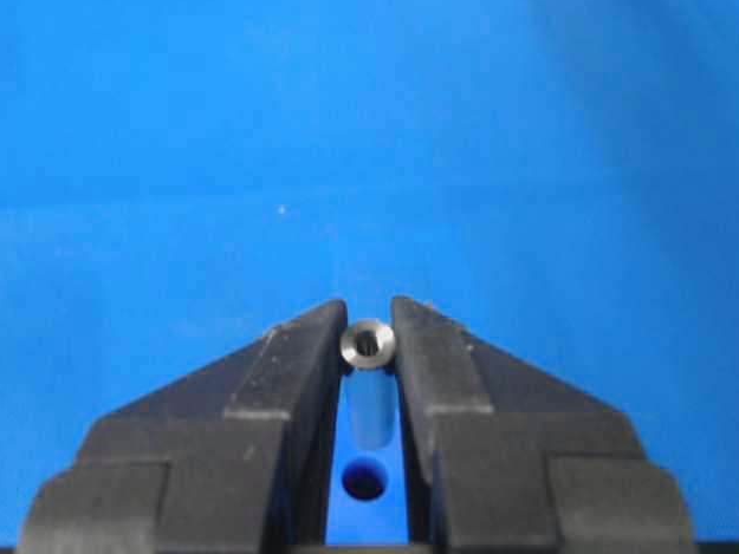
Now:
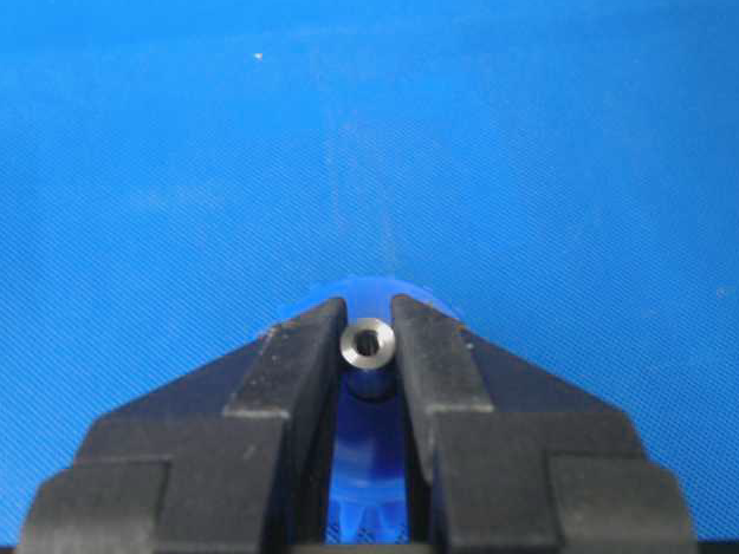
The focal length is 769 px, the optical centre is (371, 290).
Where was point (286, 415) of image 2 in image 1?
on the gripper
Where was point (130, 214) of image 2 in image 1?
[174, 343]
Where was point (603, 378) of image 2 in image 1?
hidden
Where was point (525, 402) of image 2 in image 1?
on the gripper
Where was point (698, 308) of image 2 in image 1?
hidden
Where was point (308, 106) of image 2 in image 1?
[320, 254]
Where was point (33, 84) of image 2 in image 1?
[98, 230]
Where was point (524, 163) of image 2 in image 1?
[496, 308]
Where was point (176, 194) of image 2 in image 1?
[212, 327]
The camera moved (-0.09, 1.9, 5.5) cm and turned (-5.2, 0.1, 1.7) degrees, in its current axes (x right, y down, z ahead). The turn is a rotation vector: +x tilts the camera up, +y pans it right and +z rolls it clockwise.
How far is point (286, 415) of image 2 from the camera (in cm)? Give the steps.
Match in image 1: it moves with the camera, so can't triangulate
Depth ≈ 9.6 cm
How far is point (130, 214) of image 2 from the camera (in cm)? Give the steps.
Match in image 1: (174, 343)
Lens distortion: small
With the camera's turn undone = (174, 343) rotated by (5.2, -0.1, -1.7) degrees = (174, 279)
Parallax in y = 279 - 214 = 65 px
Pixels from centre = 279 - 290 = -11 px
Depth = (focal length * move down - pixels from centre * move ahead) / parallax = (769 * 1.9 - (-11) * 5.5) / 65 = (1461.1 - (-60.5)) / 65 = 1521.6 / 65 = 23.4 cm
